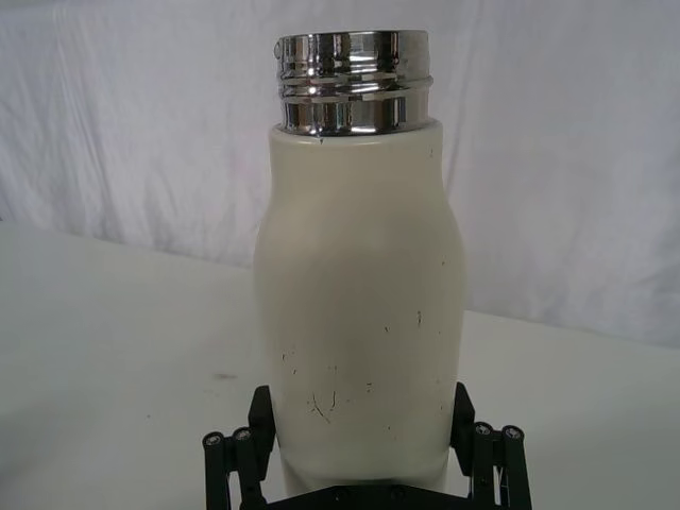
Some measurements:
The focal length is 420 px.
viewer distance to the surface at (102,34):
20.6 in
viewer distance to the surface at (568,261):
15.9 in
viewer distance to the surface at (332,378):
5.0 in
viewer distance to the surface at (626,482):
9.2 in
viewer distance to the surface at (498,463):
5.7 in
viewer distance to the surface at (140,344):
14.7 in
